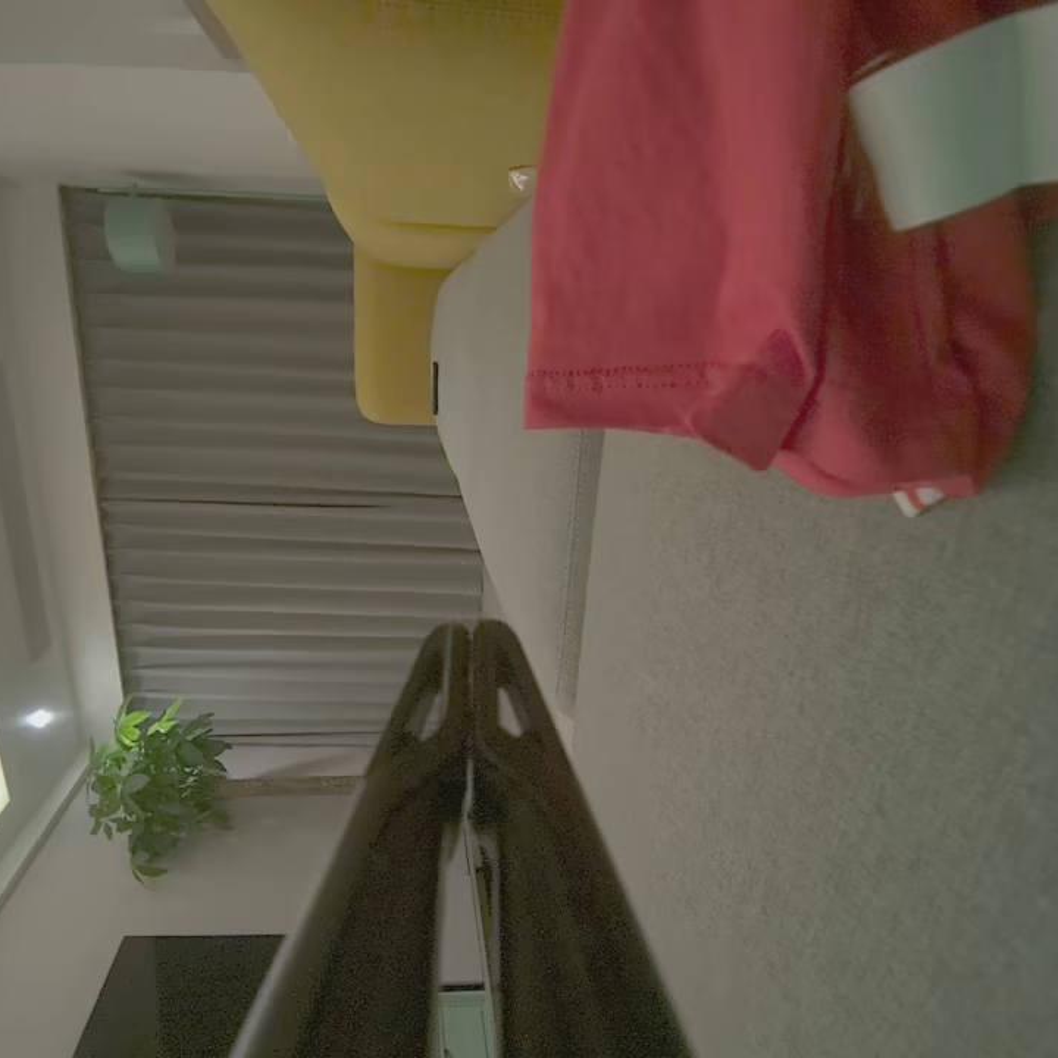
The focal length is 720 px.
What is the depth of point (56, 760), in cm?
405.7
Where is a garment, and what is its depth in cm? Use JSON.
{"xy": [697, 219], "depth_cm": 16.6}
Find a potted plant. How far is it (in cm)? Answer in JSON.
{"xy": [152, 779], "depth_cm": 334.6}
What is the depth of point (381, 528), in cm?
399.1
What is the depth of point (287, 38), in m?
0.527
